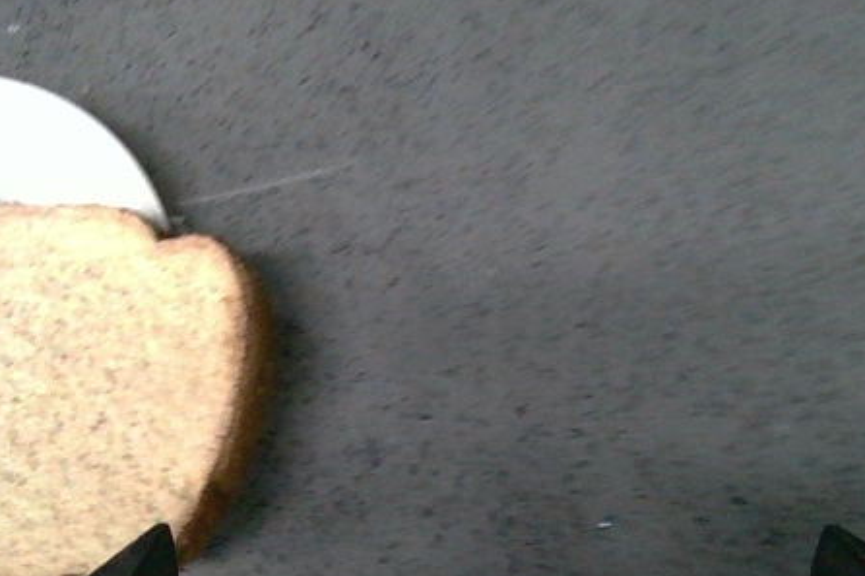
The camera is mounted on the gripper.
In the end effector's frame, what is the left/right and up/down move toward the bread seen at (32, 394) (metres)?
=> 0.110 left; 0.036 down
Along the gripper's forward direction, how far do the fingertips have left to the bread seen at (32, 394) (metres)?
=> 0.096
